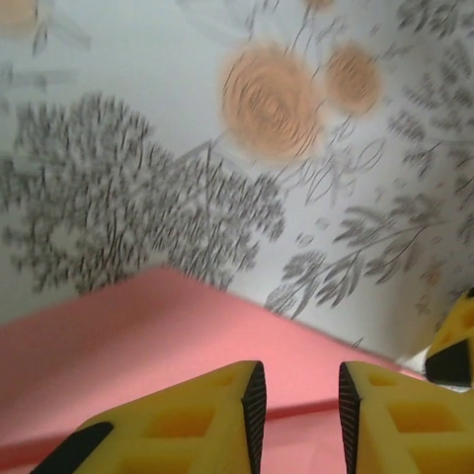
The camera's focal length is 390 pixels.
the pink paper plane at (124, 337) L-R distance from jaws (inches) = left: 2.0
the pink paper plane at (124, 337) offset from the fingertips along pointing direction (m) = 0.018
